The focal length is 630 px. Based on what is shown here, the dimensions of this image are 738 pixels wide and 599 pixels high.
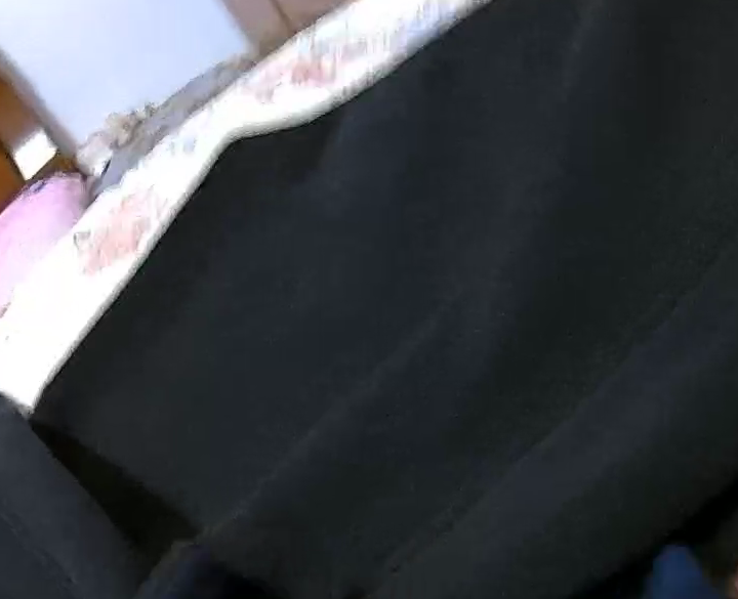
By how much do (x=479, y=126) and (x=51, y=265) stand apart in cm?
36.3

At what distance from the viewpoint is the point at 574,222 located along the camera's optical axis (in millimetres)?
173

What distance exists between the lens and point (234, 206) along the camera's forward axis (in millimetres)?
284

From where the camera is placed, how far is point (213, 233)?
278 millimetres

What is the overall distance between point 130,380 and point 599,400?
0.618ft

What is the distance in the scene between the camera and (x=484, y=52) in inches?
10.98

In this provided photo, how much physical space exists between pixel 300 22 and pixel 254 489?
143.2 centimetres

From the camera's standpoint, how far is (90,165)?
1600 millimetres

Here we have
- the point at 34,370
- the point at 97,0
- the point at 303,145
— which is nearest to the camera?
the point at 303,145

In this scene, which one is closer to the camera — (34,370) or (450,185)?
(450,185)

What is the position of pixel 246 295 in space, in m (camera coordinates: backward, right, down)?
(-0.243, -0.047, -0.002)

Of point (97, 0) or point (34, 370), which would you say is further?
point (97, 0)

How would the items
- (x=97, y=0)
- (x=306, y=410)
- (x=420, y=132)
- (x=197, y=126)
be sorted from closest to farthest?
(x=306, y=410) → (x=420, y=132) → (x=197, y=126) → (x=97, y=0)

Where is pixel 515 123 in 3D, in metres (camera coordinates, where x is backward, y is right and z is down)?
(-0.232, 0.054, -0.068)

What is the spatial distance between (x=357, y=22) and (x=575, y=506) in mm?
458

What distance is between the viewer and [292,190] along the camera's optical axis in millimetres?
277

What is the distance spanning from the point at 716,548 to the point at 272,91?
0.423m

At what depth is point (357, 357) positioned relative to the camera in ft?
0.621

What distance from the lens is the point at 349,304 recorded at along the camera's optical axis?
20.9 centimetres

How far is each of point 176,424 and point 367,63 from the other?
275 mm

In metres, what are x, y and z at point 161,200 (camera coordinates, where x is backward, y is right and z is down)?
(-0.407, -0.139, -0.069)

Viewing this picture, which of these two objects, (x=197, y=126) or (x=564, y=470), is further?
(x=197, y=126)

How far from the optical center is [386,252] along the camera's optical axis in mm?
218
